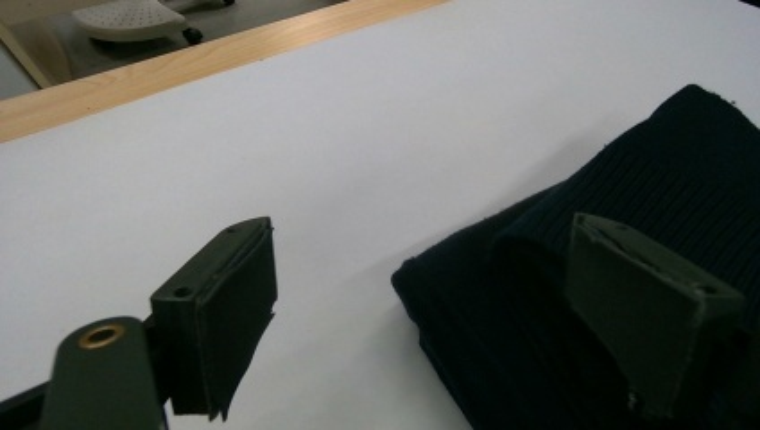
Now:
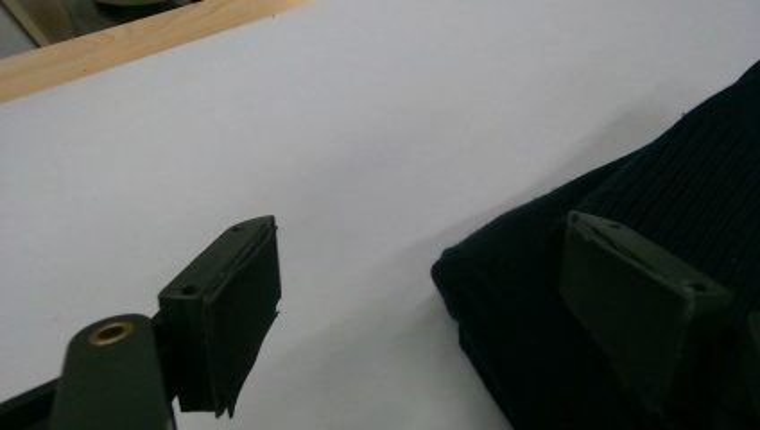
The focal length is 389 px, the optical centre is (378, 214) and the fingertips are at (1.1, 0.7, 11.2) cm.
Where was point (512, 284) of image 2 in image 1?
[462, 290]
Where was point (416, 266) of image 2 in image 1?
[384, 278]
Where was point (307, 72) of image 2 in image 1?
[291, 109]
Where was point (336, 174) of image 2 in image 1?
[315, 199]
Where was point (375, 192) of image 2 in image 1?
[350, 214]
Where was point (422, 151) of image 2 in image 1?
[391, 178]
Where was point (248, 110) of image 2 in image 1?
[238, 143]
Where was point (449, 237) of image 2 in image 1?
[413, 252]
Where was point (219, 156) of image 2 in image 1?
[211, 184]
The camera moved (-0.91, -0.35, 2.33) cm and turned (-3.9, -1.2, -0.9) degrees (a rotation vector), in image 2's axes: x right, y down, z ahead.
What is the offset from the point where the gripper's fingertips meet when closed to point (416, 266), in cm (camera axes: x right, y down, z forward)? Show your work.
In image 1: (384, 278)
Lens distortion: small
Corrected for the turn = (384, 278) rotated by (3.9, 1.2, 0.9) degrees = (391, 251)
Disparity in x = 391 - 416 = -25 px
Pixels from centre = 391 - 378 = 13 px
Depth = (focal length · move right - pixels from centre · move ahead) / disparity = (389 · (-0.91) - 13 · 2.33) / (-25) = (-353.99 - 30.29) / (-25) = -384.28 / (-25) = 15.4 cm
Right of the camera = (x - centre x) · depth / focal length = (416 - 378) · 15.4 / 389 = 1.5 cm
Down from the camera = (y - centre y) · depth / focal length = (266 - 214) · 15.4 / 389 = 2.1 cm
Offset = (right, down, depth) - fingertips = (1.5, 2.1, 15.4) - (1.1, 0.7, 11.2) = (0.4, 1.4, 4.2) cm
Would closing now pinch that exact spot? no
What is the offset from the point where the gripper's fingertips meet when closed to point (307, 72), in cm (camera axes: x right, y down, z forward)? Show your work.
In image 1: (291, 109)
Lens distortion: small
Corrected for the turn = (291, 109) rotated by (3.9, 1.2, 0.9) degrees = (300, 79)
Disparity in x = 300 - 307 = -7 px, too small to triangulate
Depth by eye ≈ 23.0 cm
Right of the camera = (x - centre x) · depth / focal length = (307 - 378) · 23.0 / 389 = -4.2 cm
Down from the camera = (y - centre y) · depth / focal length = (72 - 214) · 23.0 / 389 = -8.4 cm
Offset = (right, down, depth) - fingertips = (-4.2, -8.4, 23.0) - (1.1, 0.7, 11.2) = (-5.3, -9.1, 11.8) cm
Would closing now pinch that exact spot? no
